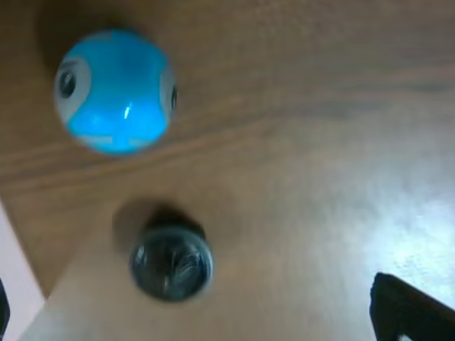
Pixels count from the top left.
**depth from camera for the blue ball**
approx. 156 millimetres

**Quick check: width of the smaller dark round disc?**
approx. 50 millimetres

**Tell me the distance between the camera and the smaller dark round disc.**
approx. 213 millimetres

